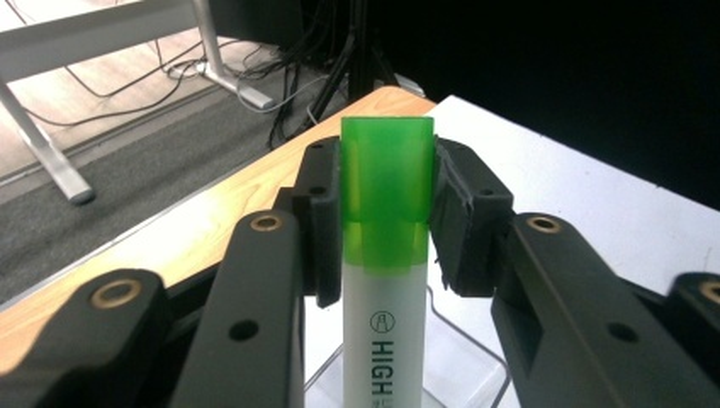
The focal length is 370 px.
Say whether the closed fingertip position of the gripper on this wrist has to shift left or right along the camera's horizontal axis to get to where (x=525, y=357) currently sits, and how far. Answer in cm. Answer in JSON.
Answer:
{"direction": "right", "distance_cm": 2.7}

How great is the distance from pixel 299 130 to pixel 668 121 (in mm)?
1173

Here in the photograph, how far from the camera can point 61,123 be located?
1.462 m

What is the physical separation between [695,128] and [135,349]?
3.825 ft

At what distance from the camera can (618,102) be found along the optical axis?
3.074ft

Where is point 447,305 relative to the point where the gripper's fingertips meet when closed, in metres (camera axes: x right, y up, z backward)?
(0.061, -0.080, -0.169)

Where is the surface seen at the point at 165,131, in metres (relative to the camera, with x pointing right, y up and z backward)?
(-0.776, 0.289, -1.463)

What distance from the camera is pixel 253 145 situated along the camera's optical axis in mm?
1438

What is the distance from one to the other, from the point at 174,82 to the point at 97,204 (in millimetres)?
793

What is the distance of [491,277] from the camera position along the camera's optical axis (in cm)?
8.8

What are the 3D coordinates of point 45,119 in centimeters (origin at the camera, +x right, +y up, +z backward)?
(-126.3, 33.8, -146.5)

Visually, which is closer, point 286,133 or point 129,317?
point 129,317

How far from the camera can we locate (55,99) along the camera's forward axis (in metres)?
1.568

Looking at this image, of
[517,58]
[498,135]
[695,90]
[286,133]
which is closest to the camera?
[498,135]

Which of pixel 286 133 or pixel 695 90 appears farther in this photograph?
pixel 286 133

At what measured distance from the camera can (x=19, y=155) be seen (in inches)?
51.59

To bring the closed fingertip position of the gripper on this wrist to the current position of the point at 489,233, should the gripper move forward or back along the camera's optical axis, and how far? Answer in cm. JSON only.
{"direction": "back", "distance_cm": 2.3}

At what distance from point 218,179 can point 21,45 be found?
0.714 meters

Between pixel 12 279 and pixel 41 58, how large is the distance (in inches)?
28.57

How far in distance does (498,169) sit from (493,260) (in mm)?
328

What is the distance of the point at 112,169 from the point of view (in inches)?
51.05

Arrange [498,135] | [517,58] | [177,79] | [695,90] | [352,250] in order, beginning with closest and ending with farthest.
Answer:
[352,250] < [498,135] < [695,90] < [517,58] < [177,79]

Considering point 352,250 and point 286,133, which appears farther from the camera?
point 286,133

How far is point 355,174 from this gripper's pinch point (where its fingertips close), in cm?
0.9

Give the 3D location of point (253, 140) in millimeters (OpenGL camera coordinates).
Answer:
(-421, 254, -1460)

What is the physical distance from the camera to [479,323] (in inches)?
10.55

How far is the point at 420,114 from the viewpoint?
49.4cm
